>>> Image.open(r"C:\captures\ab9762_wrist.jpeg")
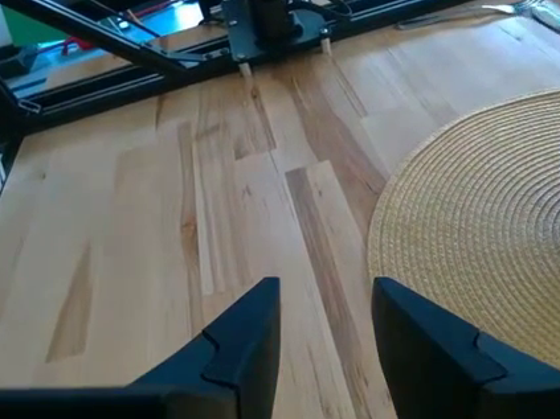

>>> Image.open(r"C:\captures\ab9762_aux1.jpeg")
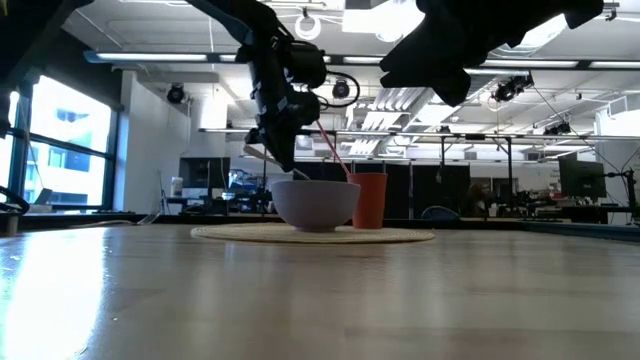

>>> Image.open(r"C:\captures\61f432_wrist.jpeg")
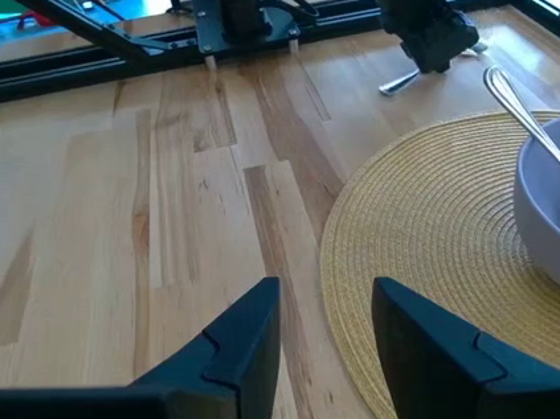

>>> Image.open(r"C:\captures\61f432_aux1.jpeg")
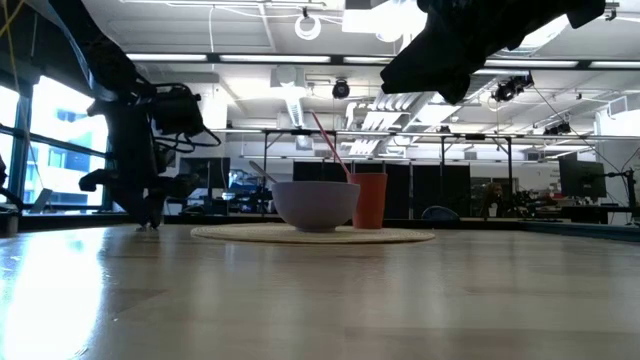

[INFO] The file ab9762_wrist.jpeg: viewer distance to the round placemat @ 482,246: 296 millimetres
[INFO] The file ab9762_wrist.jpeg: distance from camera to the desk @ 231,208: 381 millimetres
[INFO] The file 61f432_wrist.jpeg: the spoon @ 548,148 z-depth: 271 millimetres
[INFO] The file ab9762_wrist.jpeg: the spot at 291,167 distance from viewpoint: 400 millimetres
